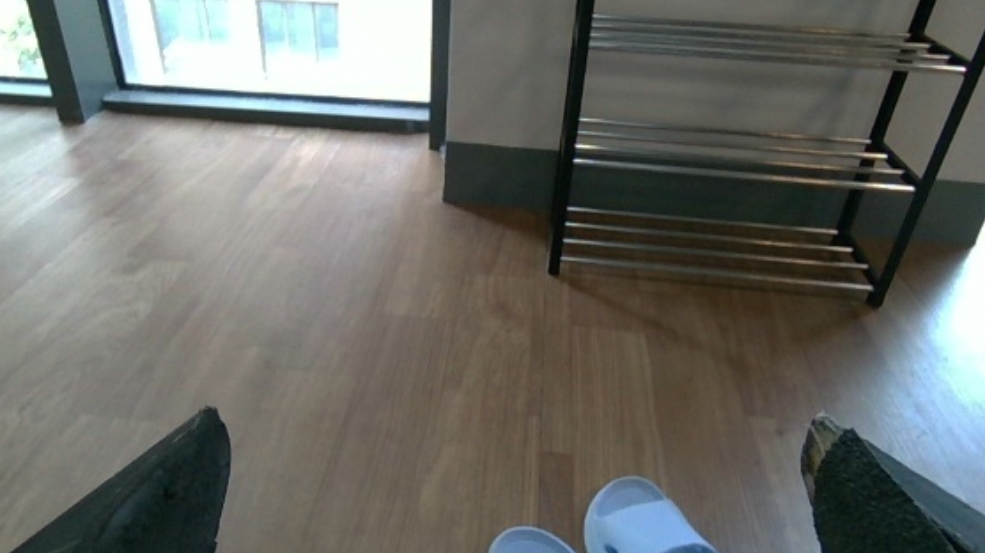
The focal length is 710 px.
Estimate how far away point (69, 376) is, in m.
0.872
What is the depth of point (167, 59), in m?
1.903
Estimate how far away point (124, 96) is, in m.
1.765
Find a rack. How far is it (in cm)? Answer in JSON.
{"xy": [838, 261], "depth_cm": 111.4}
